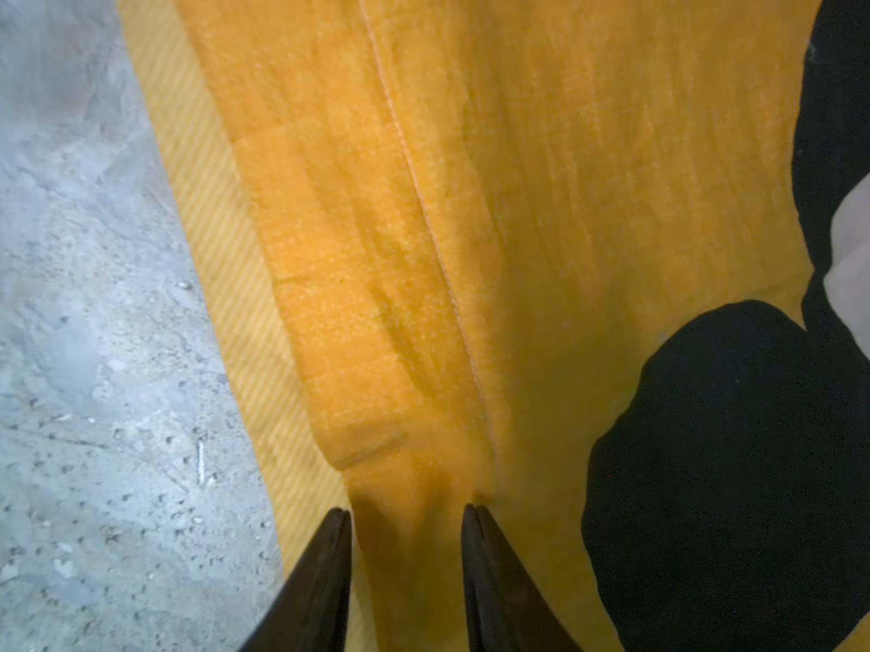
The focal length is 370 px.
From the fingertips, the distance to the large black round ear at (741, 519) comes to 0.132 meters.
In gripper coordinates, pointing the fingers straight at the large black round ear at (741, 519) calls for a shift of 0.125 meters to the right and 0.031 meters down.
